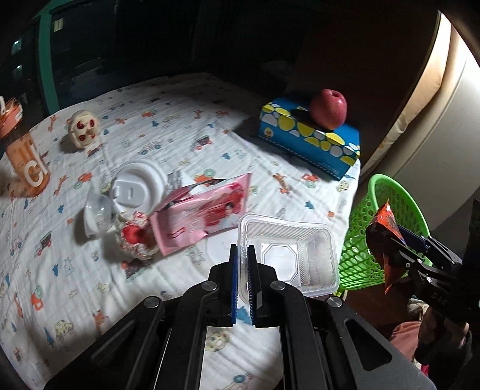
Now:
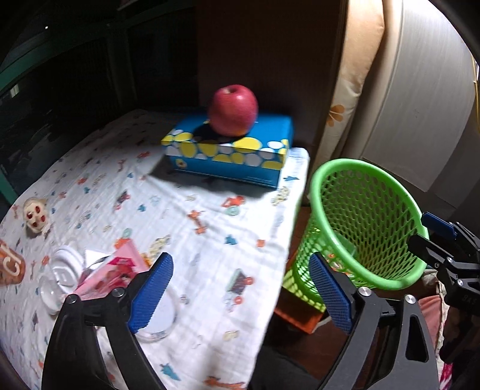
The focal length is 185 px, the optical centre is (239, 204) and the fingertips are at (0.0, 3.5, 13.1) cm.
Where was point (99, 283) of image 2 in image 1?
[208, 202]
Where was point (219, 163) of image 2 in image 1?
[307, 144]
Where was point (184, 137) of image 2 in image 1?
[284, 112]
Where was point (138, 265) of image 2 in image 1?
[245, 198]
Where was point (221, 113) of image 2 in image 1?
[327, 107]
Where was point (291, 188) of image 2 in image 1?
[350, 183]
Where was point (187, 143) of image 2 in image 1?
[288, 118]
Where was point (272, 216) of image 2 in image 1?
[337, 198]
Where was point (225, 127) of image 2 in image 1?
[325, 118]
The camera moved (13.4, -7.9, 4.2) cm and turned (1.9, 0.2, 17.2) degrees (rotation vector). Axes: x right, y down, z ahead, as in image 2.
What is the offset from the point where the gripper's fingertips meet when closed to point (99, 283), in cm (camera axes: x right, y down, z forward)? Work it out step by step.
Match in image 1: (208, 202)
Lens distortion: too large to triangulate
Depth by eye ≈ 15.6 cm
Right of the camera ≈ -16.6 cm
Down from the camera ≈ 9.3 cm
Offset = (right, down, depth) - fingertips = (-16.6, 9.3, 15.6) - (0.0, 3.5, 13.1) = (-16.6, 5.8, 2.5) cm
Would the fingertips close on that exact spot? no
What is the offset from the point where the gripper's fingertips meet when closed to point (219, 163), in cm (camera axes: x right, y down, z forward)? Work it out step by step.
Match in image 1: (307, 144)
Lens distortion: too large to triangulate
Depth by eye ≈ 32.0 cm
Right of the camera = (x - centre x) · depth / focal length = (219 - 239) · 32.0 / 185 = -3.5 cm
Down from the camera = (y - centre y) · depth / focal length = (163 - 204) · 32.0 / 185 = -7.1 cm
Offset = (right, down, depth) - fingertips = (-3.5, -7.1, 32.0) - (0.0, 3.5, 13.1) = (-3.5, -10.6, 18.9) cm
Would the fingertips close on that exact spot? no
